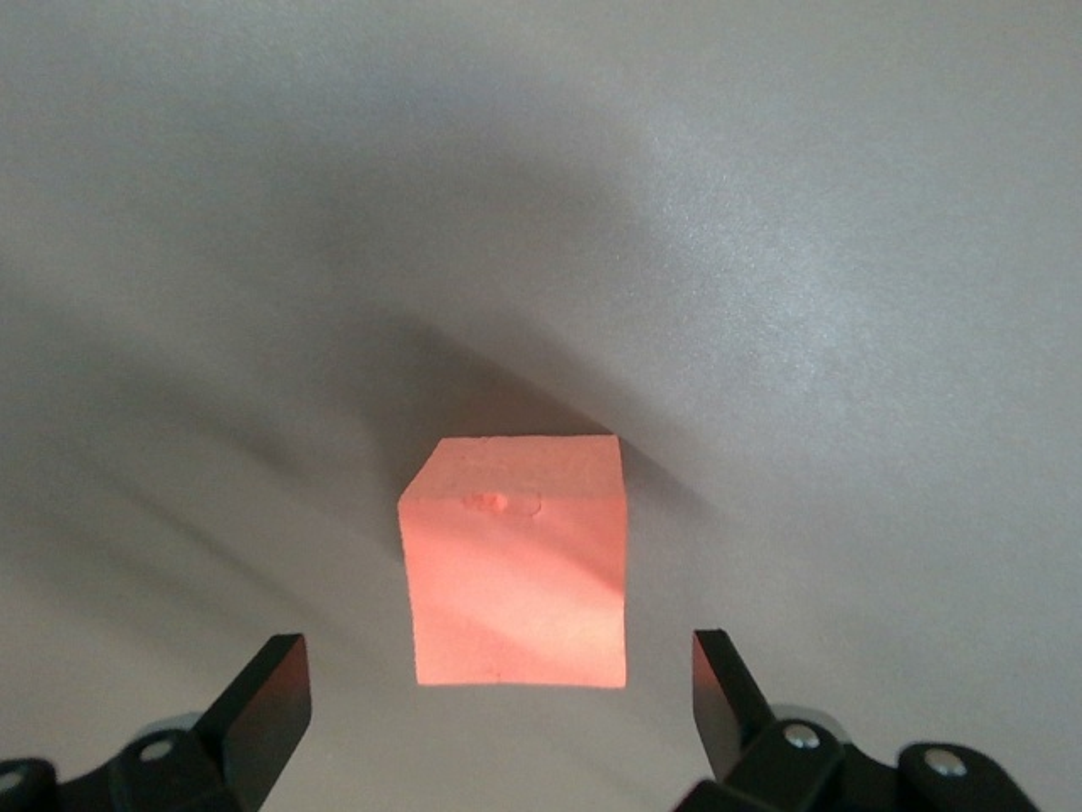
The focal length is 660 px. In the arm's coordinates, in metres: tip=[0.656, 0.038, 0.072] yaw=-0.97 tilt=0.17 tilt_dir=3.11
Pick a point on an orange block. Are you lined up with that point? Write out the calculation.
Orange block: at (513, 523)
Going straight down, the gripper lands at: (512, 607)
Offset right in the picture ≈ 0.000 m
Offset up in the picture ≈ 0.025 m
Picture right, in the arm's axes = (cos(yaw), sin(yaw)) = (cos(-0.97), sin(-0.97)) = (0.565, -0.825)
Picture up, in the arm's axes = (-sin(yaw), cos(yaw)) = (0.825, 0.565)
Move = offset right × picture right + offset up × picture up = 0.000 × (0.565, -0.825) + 0.025 × (0.825, 0.565) = (0.021, 0.014) m
Target = tip + move = (0.656, 0.038) + (0.021, 0.014) = (0.677, 0.052) m
Distance to move = √(0.021² + 0.014²) = 0.025 m
Lined up (within 0.02 m)? 0.025 ≥ 0.02, so no
